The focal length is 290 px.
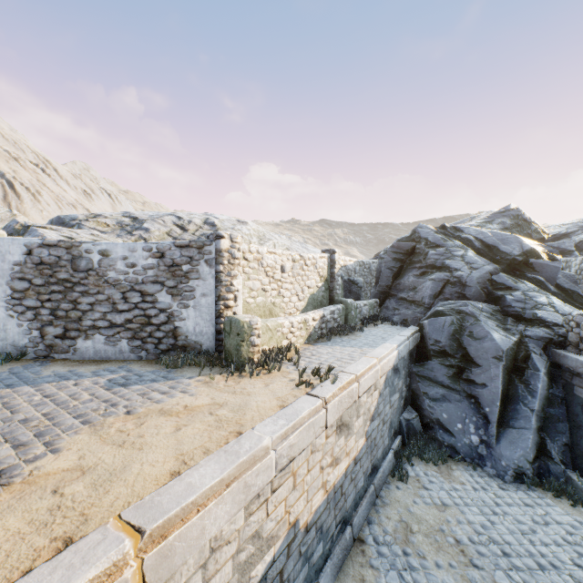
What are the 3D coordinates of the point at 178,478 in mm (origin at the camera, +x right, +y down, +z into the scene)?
(-1150, 1913, 2979)

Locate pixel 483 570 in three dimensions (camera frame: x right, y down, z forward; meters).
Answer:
(3.60, 5.24, 5.47)

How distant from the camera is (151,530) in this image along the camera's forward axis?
2.41 metres

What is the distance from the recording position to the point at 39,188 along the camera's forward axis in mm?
38812

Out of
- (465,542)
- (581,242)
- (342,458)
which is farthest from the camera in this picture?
(581,242)

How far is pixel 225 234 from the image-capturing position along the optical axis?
7.17 m

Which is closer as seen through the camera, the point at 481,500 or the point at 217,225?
the point at 481,500

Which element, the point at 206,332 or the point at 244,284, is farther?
the point at 244,284

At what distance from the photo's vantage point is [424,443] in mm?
9234

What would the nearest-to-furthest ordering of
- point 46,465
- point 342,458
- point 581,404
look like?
point 46,465 → point 342,458 → point 581,404

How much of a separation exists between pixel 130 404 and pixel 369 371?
191 inches

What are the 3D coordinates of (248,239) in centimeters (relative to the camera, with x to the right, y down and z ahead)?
(-251, -304, 1691)

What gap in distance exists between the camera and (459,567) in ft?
18.2

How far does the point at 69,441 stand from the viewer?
382 cm

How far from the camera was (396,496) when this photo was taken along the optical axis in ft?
23.9

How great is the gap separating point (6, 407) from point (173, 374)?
2599 millimetres

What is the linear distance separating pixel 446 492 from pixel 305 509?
501 centimetres

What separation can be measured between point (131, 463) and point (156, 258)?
493 cm

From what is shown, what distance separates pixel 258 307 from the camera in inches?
334

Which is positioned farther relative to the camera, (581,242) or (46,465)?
(581,242)

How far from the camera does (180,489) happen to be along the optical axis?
9.29ft

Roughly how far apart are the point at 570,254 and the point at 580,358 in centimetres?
1076

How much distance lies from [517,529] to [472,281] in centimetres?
734
